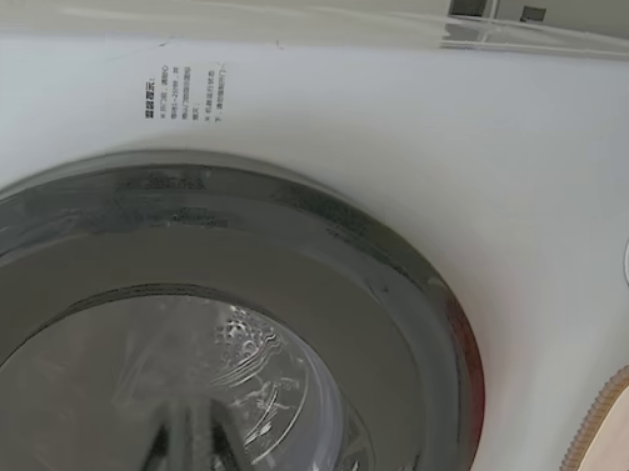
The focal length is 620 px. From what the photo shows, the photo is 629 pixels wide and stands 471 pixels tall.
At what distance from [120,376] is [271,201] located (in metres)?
0.201

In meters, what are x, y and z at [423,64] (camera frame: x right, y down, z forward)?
(0.059, -0.096, 0.383)

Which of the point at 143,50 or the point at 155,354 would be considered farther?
the point at 155,354

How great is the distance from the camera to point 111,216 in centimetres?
32.6

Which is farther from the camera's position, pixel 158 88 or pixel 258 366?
pixel 258 366

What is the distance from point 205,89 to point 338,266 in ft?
0.422

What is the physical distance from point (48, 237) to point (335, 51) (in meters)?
0.191

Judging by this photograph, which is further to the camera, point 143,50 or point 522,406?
point 522,406

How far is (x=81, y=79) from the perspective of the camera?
332mm

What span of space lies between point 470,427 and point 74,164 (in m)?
0.335

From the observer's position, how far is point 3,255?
31.7 cm

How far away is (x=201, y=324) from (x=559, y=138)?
262 millimetres

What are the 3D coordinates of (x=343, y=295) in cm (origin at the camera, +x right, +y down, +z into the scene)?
(1.7, 3.8, 38.9)

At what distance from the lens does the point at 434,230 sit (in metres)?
0.429

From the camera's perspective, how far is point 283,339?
1.434 feet

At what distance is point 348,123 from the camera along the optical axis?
0.383 meters

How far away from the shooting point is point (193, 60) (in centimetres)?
34.6

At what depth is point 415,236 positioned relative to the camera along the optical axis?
42.6cm

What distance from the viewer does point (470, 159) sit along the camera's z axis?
0.416 m

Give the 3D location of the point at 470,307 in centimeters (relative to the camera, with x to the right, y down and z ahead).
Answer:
(10.9, 5.3, 46.4)

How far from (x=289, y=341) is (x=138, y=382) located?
125 millimetres
